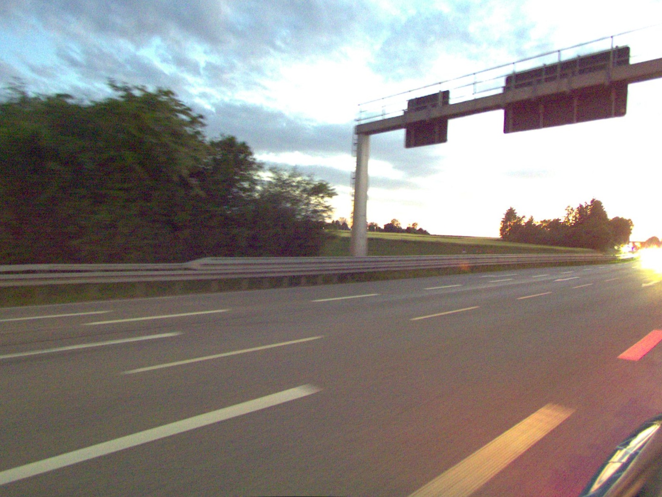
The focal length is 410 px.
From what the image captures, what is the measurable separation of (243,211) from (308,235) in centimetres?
412

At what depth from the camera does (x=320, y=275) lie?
18.3 metres

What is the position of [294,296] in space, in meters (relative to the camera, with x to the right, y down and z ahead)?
(-1.15, 1.43, 12.80)

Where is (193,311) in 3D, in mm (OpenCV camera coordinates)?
(-3190, 1403, 9328)

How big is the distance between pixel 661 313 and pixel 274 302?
9428 millimetres

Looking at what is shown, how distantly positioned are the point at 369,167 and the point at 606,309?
42.3 ft

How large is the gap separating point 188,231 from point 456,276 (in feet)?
46.7

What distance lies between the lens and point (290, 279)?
63.7 feet

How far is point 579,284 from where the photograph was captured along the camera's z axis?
747 inches

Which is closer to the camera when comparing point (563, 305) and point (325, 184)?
point (563, 305)

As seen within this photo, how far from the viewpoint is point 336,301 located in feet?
38.1

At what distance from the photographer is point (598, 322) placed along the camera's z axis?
9.03 metres

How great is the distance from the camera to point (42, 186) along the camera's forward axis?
44.9ft

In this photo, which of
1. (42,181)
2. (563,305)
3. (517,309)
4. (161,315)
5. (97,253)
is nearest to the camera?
(161,315)

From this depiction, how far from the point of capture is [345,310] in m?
9.89

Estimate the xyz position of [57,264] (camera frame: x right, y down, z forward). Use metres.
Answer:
(-9.44, 0.52, 13.49)

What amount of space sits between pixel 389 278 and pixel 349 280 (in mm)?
3144

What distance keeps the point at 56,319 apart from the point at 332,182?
17517 mm

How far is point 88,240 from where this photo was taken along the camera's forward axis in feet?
48.5

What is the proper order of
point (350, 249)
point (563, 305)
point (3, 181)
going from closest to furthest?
1. point (563, 305)
2. point (3, 181)
3. point (350, 249)

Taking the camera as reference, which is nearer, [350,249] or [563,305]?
[563,305]

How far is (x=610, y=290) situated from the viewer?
52.9 feet

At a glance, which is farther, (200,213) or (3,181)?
(200,213)
